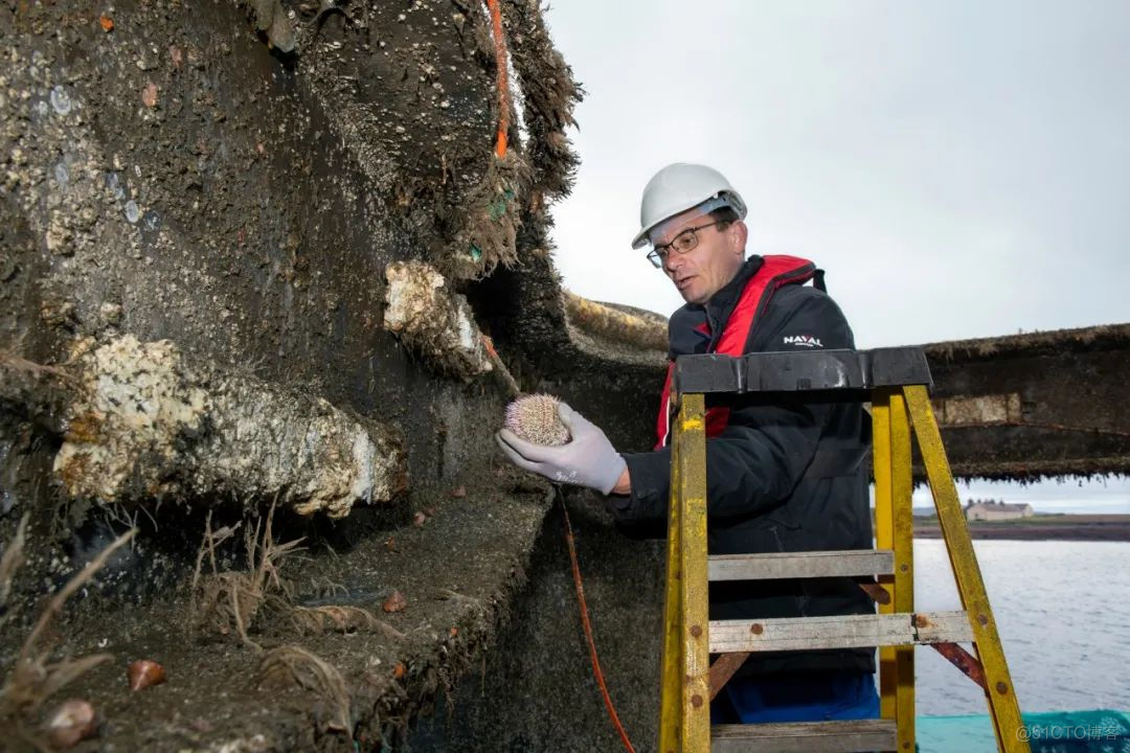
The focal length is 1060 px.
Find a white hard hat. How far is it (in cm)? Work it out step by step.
Location: (682, 196)
Opposite edges: (639, 210), (728, 181)
Size in pixels = sqrt((728 - 639)^2 + (210 - 181)^2) = 94 px
Real size: about 20.5 cm
Depth = focal length * real size / size in pixels = 1060 * 20.5 / 94 = 231.2 cm
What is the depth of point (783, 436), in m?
1.886
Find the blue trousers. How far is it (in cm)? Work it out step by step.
Location: (795, 698)
Opposite edges: (712, 702), (877, 693)
Size in pixels = sqrt((877 - 712)^2 + (702 - 693)^2) = 165 px
Real size: about 30.5 cm
Depth = focal length * real size / size in pixels = 1060 * 30.5 / 165 = 195.9 cm
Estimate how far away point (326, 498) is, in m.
1.751
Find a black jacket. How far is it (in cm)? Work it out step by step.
Location: (772, 473)
Opposite edges: (751, 259), (792, 669)
Size in pixels = sqrt((792 - 751)^2 + (669 - 259)^2) = 412 px
Real size: about 76.2 cm
Depth = focal length * real size / size in pixels = 1060 * 76.2 / 412 = 196.0 cm
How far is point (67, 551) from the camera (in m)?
1.355
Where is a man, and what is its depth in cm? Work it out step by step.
Location: (747, 449)
Opposite edges: (679, 164), (810, 720)
Size in pixels = sqrt((810 - 679)^2 + (720 - 164)^2) = 571 px
Real size: about 106.5 cm
Depth = focal length * real size / size in pixels = 1060 * 106.5 / 571 = 197.7 cm
